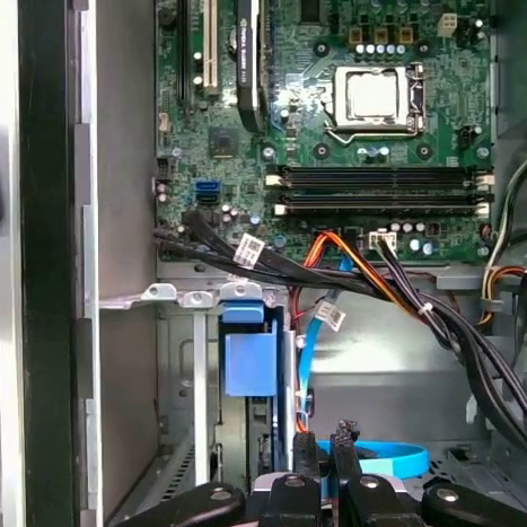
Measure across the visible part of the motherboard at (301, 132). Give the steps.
Physical size: about 24.4 cm
Endpoints: (157, 132), (491, 132)
Size in the image = 491 - 157 = 334 px
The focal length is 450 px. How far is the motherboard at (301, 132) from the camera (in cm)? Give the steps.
Depth = focal length * physical size / size in the image = 450 * 24.4 / 334 = 32.9 cm
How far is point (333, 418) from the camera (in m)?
0.346
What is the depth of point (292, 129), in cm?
32.2
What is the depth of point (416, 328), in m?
0.345
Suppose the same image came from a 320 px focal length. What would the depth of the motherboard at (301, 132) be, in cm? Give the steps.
Depth = focal length * physical size / size in the image = 320 * 24.4 / 334 = 23.4 cm
